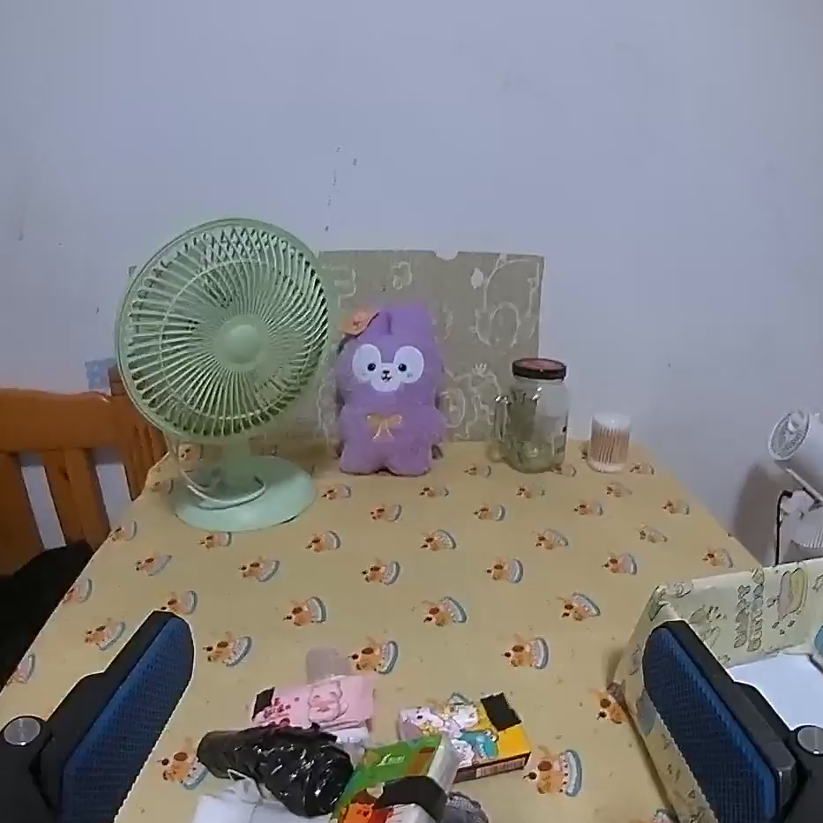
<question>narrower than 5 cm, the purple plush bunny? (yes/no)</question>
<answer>no</answer>
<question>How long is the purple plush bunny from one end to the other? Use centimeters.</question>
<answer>22.1 cm</answer>
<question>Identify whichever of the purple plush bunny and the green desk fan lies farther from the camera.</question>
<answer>the purple plush bunny</answer>
